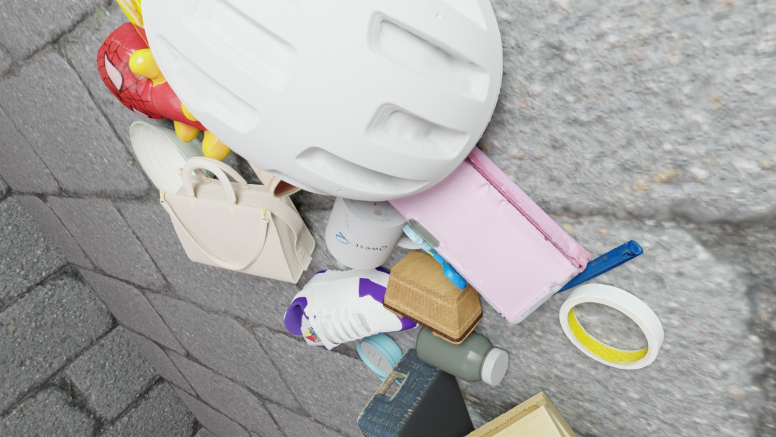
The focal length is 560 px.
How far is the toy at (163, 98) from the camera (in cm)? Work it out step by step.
Edge pixels: (122, 24), (221, 160)
Actual size across the view ≈ 21.5 cm
Size in the image = sqrt((221 - 122)^2 + (160 - 24)^2) = 168 px
Depth = focal length * actual size / size in the image = 560 * 21.5 / 168 = 71.7 cm
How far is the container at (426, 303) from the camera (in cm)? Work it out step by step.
Edge pixels: (390, 270), (480, 320)
Actual size across the view ≈ 12.1 cm
Size in the image = sqrt((480 - 390)^2 + (320 - 270)^2) = 103 px
Depth = focal length * actual size / size in the image = 560 * 12.1 / 103 = 65.8 cm
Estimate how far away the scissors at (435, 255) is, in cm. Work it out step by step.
Edge pixels: (404, 225), (465, 287)
Actual size across the view ≈ 9.1 cm
Size in the image = sqrt((465 - 404)^2 + (287 - 225)^2) = 87 px
Depth = focal length * actual size / size in the image = 560 * 9.1 / 87 = 58.6 cm
